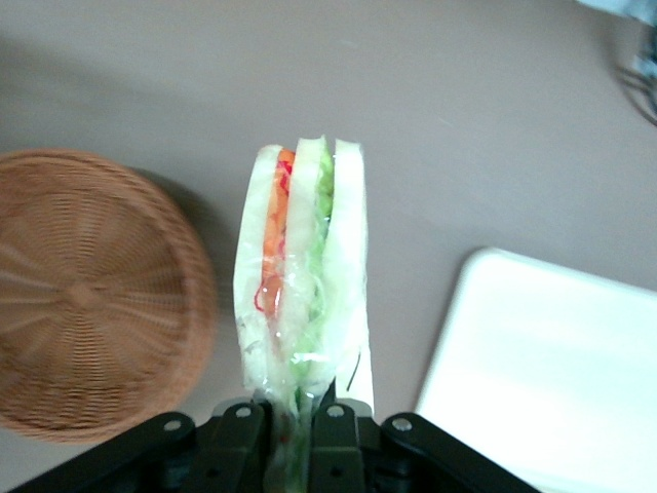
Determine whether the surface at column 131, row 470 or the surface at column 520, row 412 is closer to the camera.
It looks like the surface at column 131, row 470 is nearer.
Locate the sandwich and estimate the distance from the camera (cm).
column 301, row 277, 12.8 cm
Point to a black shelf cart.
I can't see the black shelf cart here.
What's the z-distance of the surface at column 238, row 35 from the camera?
That's 39.6 cm.
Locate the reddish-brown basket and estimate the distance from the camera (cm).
column 92, row 293, 42.0 cm
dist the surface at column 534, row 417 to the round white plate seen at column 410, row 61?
This photo doesn't show any round white plate.
